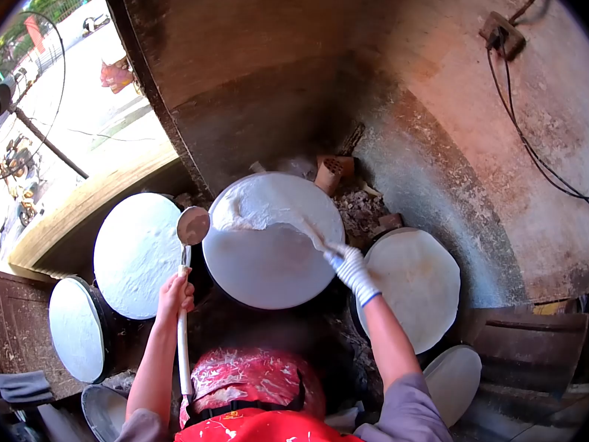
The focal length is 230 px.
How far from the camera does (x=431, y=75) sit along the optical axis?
1.527ft

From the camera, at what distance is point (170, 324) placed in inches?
13.88

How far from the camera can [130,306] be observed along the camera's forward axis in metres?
0.50

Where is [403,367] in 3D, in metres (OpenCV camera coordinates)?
(0.195, 0.259, 0.309)

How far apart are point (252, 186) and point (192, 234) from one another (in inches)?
8.27

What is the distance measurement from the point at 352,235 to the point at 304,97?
1.925 feet

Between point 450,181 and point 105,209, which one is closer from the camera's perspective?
point 450,181

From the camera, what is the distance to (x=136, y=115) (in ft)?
7.49

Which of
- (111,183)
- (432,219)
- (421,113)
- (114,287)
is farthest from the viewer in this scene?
(111,183)

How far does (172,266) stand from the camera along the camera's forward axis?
21.40 inches

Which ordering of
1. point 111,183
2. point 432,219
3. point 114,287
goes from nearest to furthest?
point 114,287 < point 432,219 < point 111,183

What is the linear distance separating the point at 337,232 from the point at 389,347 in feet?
1.08

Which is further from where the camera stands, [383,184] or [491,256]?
[383,184]

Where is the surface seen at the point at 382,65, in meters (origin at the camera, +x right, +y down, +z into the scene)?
(0.294, -0.519, 0.590)

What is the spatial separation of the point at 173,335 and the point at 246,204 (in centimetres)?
37.6

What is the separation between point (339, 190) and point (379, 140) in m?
0.32

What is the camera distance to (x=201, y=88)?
52.9cm

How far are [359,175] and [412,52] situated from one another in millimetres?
657

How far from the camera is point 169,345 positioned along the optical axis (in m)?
0.33

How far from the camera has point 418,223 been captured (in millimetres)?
854

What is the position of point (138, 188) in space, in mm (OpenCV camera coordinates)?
(-864, -187, 1038)

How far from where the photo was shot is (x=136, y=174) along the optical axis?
0.93 meters

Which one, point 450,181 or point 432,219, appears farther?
point 432,219
